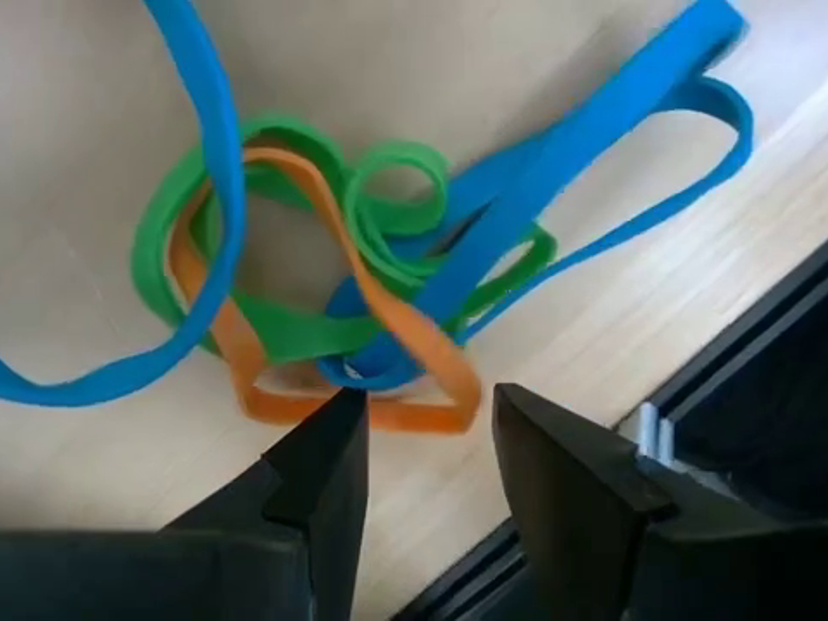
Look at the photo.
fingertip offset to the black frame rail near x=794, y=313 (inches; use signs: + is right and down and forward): 4, 0, 2
